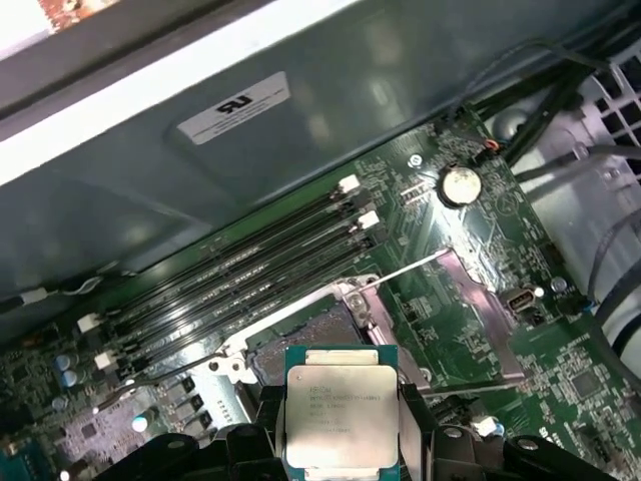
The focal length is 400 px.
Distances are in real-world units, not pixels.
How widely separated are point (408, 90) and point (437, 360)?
0.441 ft

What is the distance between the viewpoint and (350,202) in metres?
0.200

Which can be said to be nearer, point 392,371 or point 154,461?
point 154,461

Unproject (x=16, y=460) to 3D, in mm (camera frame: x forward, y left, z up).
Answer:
(201, 154, -110)

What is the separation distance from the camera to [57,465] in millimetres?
206

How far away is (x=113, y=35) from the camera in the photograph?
65mm

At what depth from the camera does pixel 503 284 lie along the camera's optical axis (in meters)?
0.211

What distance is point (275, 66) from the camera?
0.095m

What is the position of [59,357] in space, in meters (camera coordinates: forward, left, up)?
(0.202, 0.133, -0.058)

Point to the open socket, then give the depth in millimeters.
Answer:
[299,336], 207 millimeters

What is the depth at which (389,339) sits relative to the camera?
198 millimetres

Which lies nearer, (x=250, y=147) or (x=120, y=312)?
(x=250, y=147)

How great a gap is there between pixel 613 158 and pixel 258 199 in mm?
201

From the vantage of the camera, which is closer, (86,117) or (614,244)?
(86,117)

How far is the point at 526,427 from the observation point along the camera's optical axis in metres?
0.206

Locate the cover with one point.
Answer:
(490,313)

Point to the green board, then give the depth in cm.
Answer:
(561, 391), 20.7 cm

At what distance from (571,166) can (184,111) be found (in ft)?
0.738

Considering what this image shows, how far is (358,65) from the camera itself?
0.387 ft

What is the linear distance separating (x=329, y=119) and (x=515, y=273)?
0.440 feet
